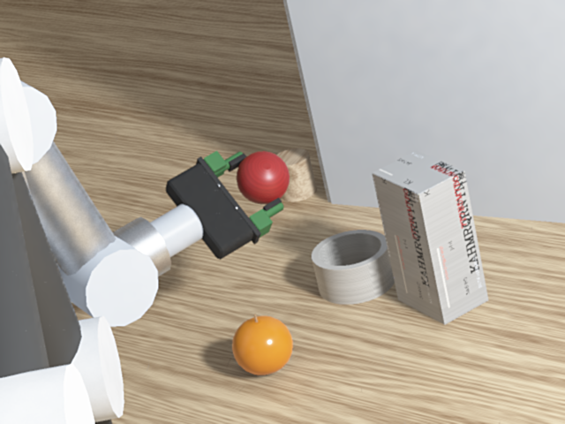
From where this photo was taken, how far away is the cylinder near column 298, row 175, in m? Roughly is fine. Return JSON.
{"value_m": 2.6}

Can you tell how far the spot at pixel column 47, row 111 is from the camera, in m? Roughly is fine. Return JSON.
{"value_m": 2.1}

Which is at a greater distance from the camera, the spot at pixel column 39, row 255 or the box near column 431, row 236? Return JSON.
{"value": "box near column 431, row 236"}

